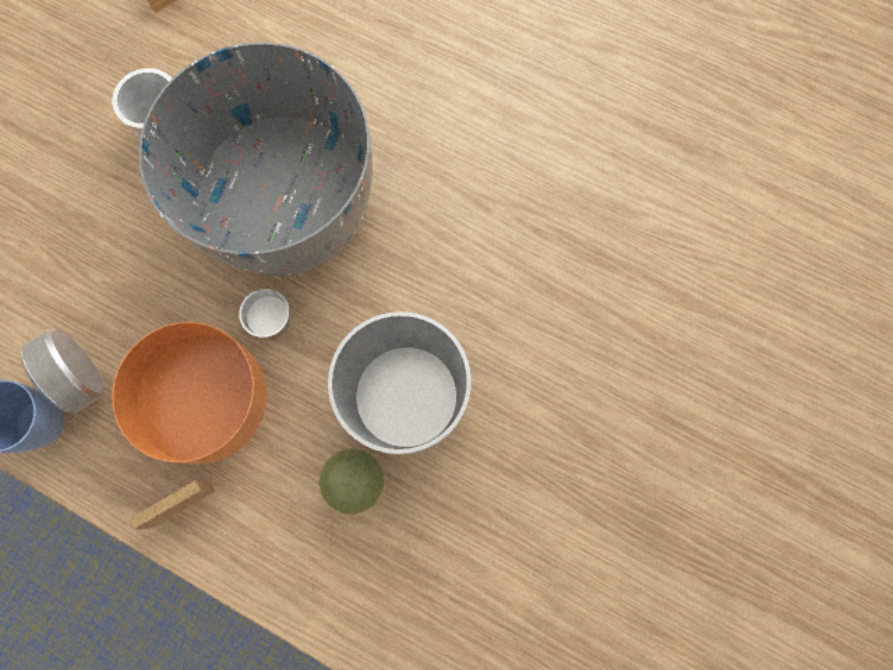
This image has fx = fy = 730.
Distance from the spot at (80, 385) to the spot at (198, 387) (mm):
114
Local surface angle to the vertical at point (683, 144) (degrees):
90
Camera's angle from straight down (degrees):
13
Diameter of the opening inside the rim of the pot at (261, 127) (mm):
221
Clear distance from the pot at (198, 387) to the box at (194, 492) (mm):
18
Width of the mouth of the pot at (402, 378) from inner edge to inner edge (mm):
126
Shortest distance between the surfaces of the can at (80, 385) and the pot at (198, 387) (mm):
24
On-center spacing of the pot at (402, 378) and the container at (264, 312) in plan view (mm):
175
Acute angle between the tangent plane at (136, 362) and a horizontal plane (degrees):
89
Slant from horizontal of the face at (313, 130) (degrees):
1
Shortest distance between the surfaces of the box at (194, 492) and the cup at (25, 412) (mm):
123
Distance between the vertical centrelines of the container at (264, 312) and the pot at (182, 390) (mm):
111
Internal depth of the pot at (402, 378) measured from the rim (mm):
101
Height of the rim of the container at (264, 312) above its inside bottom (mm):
17
